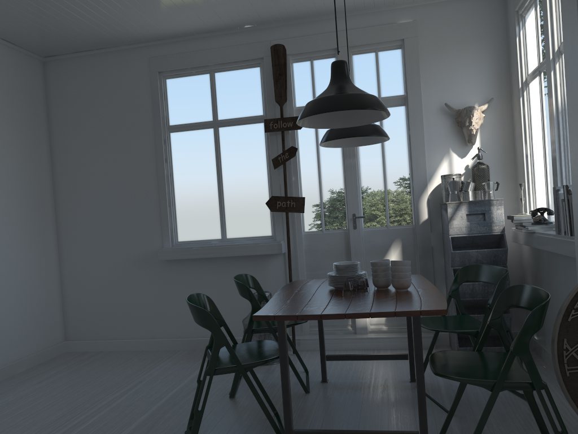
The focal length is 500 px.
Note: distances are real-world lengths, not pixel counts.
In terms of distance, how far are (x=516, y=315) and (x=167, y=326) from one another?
3924mm

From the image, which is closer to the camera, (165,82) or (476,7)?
(476,7)

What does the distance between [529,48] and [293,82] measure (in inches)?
95.2

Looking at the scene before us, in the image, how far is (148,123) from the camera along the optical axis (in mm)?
5984

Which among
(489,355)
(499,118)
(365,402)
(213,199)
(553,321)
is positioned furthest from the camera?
(213,199)

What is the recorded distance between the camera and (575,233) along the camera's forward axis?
10.5 ft

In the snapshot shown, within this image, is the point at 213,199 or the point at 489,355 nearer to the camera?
the point at 489,355

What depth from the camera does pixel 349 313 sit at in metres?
2.79

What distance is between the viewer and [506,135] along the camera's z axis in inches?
205

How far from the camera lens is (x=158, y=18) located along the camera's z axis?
528 cm

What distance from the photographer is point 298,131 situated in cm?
570

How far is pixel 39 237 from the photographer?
19.5 ft

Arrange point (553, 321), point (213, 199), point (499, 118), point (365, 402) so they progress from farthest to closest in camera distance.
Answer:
point (213, 199), point (499, 118), point (553, 321), point (365, 402)

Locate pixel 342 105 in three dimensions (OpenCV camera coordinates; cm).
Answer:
(34, -76, 318)

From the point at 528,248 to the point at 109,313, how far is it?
15.8 feet

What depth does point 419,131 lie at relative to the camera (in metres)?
5.36

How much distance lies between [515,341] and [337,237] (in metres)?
3.21

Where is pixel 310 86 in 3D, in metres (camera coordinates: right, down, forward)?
(0.25, -1.58, 5.65)

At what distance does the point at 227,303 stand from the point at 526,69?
3986mm

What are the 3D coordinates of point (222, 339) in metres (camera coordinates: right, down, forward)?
(-0.42, 0.71, 3.11)

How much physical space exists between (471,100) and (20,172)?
16.6 feet

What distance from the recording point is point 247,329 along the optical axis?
13.7 ft

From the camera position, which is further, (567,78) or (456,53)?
(456,53)
